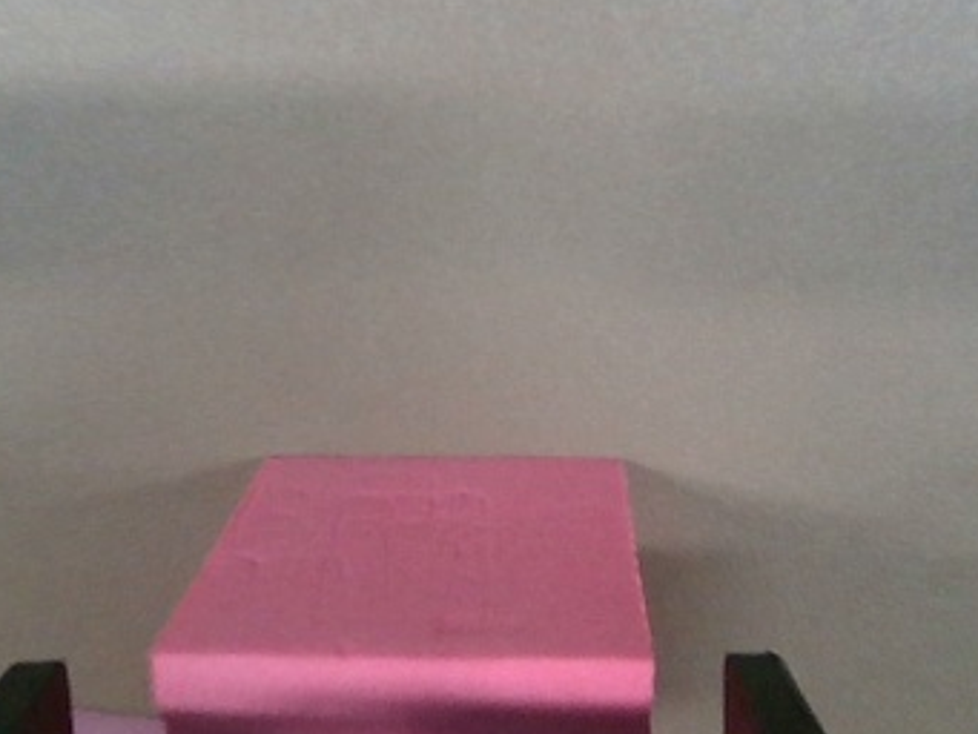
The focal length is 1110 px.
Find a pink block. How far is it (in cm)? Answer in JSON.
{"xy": [405, 649], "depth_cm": 12.4}
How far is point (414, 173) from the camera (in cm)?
17.5
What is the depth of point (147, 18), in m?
0.172
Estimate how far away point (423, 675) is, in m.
0.122
